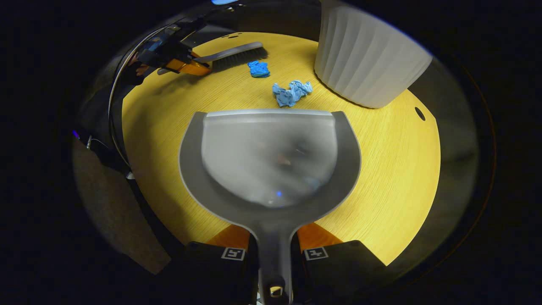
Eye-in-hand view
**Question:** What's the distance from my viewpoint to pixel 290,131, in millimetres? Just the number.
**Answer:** 170

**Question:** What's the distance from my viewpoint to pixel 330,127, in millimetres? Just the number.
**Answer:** 169

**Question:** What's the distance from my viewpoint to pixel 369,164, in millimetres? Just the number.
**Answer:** 175

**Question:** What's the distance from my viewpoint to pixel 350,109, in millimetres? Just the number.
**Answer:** 205

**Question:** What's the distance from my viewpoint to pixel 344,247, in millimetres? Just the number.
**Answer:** 61

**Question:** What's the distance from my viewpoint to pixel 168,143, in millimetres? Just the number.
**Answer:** 199

